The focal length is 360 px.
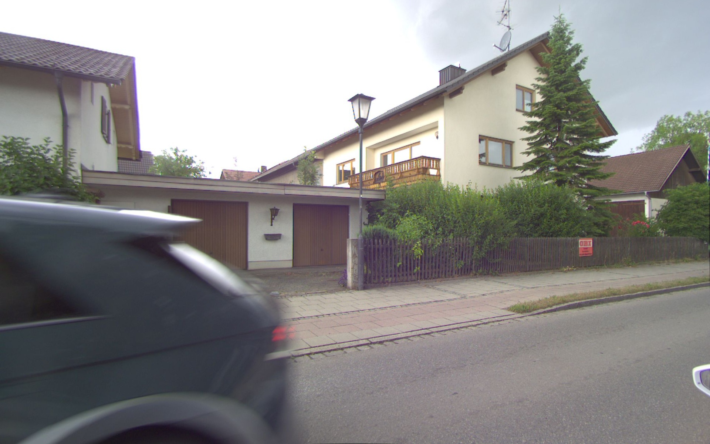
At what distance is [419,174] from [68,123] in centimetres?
1029

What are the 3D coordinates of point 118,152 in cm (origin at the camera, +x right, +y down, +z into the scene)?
(-1176, -340, 1791)

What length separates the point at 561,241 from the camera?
40.2 ft

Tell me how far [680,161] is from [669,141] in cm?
219

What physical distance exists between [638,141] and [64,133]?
5237 centimetres

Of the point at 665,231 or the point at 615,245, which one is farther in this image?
the point at 665,231

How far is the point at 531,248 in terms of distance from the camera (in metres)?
11.4

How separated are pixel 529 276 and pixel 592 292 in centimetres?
248

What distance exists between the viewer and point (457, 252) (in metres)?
12.1

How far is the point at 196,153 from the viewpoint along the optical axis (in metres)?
30.1

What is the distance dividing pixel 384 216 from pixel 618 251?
9269 mm

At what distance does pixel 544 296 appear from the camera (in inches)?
282

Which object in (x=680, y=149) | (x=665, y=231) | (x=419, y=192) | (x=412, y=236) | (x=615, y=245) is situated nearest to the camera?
(x=412, y=236)

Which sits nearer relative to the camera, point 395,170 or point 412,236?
point 412,236

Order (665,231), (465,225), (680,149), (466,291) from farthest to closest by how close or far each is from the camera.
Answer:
1. (680,149)
2. (665,231)
3. (465,225)
4. (466,291)

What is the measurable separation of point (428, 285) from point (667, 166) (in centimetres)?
3502

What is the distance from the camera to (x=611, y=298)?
774 centimetres

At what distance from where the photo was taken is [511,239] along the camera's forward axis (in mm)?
10928

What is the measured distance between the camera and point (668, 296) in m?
8.02

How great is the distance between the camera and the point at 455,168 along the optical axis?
630 inches

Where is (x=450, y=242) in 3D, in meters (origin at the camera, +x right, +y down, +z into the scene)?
(2.49, 0.45, 9.75)

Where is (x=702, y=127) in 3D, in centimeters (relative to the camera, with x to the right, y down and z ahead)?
(3215, -870, 3394)

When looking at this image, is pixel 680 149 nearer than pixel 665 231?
No
